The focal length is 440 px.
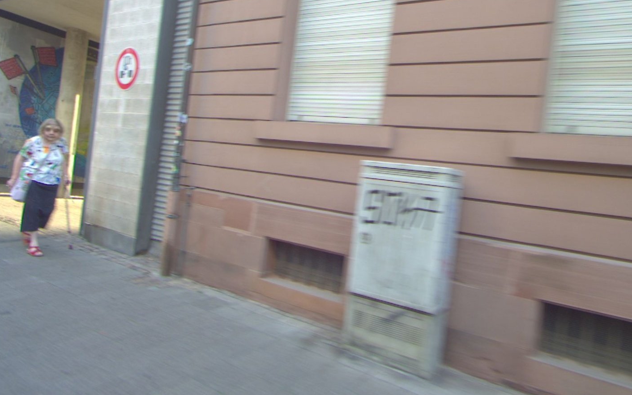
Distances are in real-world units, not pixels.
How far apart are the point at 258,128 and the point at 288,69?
2.34 feet

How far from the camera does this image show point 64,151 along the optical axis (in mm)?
6204

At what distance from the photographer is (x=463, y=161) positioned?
351 centimetres

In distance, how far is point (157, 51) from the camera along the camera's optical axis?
20.1ft

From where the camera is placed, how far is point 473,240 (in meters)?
3.42

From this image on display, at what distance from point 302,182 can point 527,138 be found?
2.19 metres

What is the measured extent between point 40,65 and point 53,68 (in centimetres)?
27

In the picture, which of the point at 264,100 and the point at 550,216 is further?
the point at 264,100

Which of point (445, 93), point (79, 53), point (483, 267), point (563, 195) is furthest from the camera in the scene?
point (79, 53)

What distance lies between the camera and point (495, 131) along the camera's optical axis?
3.36m

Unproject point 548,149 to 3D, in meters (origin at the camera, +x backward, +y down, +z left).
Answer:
(-3.06, -0.34, -1.69)

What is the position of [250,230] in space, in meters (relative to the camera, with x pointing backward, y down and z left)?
(-4.82, 0.34, 0.68)

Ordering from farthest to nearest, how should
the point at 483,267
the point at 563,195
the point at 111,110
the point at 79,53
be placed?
1. the point at 79,53
2. the point at 111,110
3. the point at 483,267
4. the point at 563,195

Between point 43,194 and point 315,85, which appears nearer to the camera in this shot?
point 315,85

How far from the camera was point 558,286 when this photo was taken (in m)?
2.99

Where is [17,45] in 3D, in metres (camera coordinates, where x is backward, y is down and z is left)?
(-11.61, -3.59, 7.27)

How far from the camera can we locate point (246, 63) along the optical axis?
16.6ft

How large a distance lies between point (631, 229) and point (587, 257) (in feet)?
1.12

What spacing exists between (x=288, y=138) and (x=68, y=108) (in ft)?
31.6

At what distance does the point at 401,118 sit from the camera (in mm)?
3849

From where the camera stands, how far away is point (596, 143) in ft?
9.44

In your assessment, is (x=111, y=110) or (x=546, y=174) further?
(x=111, y=110)

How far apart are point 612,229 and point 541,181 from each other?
560 millimetres
